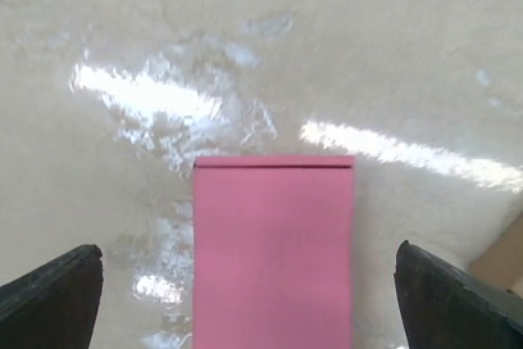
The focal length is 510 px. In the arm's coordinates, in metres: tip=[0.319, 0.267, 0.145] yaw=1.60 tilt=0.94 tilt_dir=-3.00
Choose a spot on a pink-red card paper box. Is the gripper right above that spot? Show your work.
Pink-red card paper box: pixel (271, 213)
Where the gripper would land: (282, 241)
Gap right in the picture ≈ -0.005 m
Gap up in the picture ≈ 0.014 m
Picture right, in the arm's axes = (cos(yaw), sin(yaw)) = (cos(1.60), sin(1.60)) = (-0.029, 1.000)
Picture up, in the arm's axes = (-sin(yaw), cos(yaw)) = (-1.000, -0.029)
Move = gap right * picture right + gap up * picture up = -0.005 * (-0.029, 1.000) + 0.014 * (-1.000, -0.029) = (-0.014, -0.005) m
New position = tip + move = (0.319, 0.267) + (-0.014, -0.005) = (0.305, 0.262) m
Distance to move = sqrt((-0.014)^2 + (-0.005)^2) = 0.015 m
Lined up (within 0.02 m)? 0.015 < 0.02, so yes
